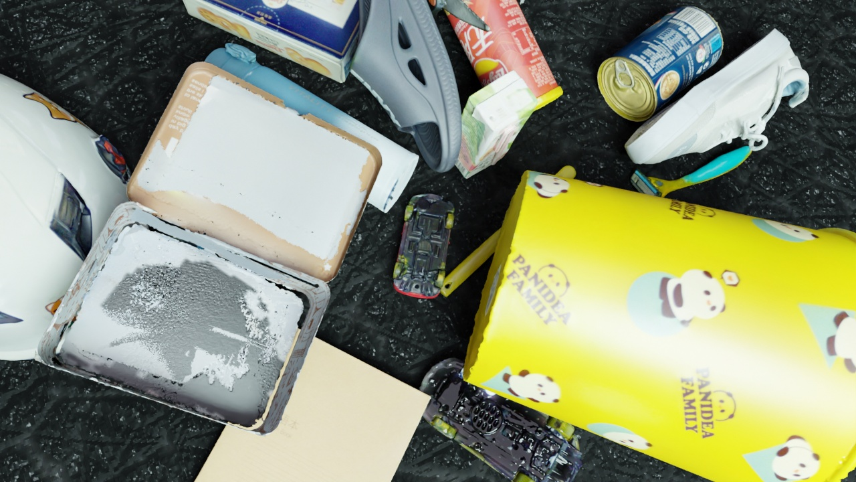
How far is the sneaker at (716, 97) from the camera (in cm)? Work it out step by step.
Edge pixels: (633, 162), (792, 48)
True span across the view ≈ 20.3 cm
Apparent span = √((792 - 633)² + (162 - 48)²) = 196 px
Focal length ≈ 610 px
Depth = focal length · true span / apparent span = 610 · 20.3 / 196 = 63.2 cm
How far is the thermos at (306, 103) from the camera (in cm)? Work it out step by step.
Edge pixels: (205, 61), (406, 186)
True span across the view ≈ 22.7 cm
Apparent span = √((406 - 205)² + (186 - 61)²) = 237 px
Depth = focal length · true span / apparent span = 610 · 22.7 / 237 = 58.4 cm
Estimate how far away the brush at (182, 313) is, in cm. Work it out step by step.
Edge pixels: (176, 238), (184, 382)
True span across the view ≈ 12.7 cm
Apparent span = √((184 - 176)² + (382 - 238)²) = 144 px
Depth = focal length · true span / apparent span = 610 · 12.7 / 144 = 53.8 cm
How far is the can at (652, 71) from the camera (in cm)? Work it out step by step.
Edge pixels: (607, 104), (716, 21)
True span across the view ≈ 14.5 cm
Apparent span = √((716 - 607)² + (104 - 21)²) = 137 px
Depth = focal length · true span / apparent span = 610 · 14.5 / 137 = 64.6 cm
